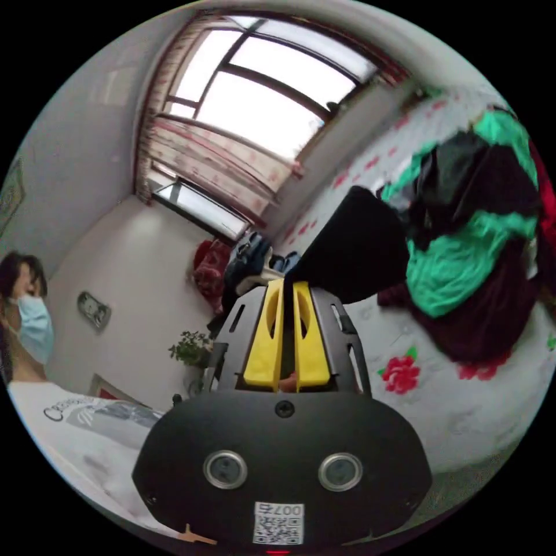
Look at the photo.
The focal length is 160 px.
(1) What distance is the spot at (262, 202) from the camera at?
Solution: Approximately 6.8 feet.
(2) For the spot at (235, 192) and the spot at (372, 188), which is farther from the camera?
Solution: My answer is the spot at (235, 192).
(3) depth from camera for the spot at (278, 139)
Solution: About 5.0 feet.
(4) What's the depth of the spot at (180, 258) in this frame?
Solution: Depth: 6.9 feet.
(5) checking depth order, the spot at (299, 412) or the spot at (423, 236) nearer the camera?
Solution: It looks like the spot at (299, 412) is nearer.
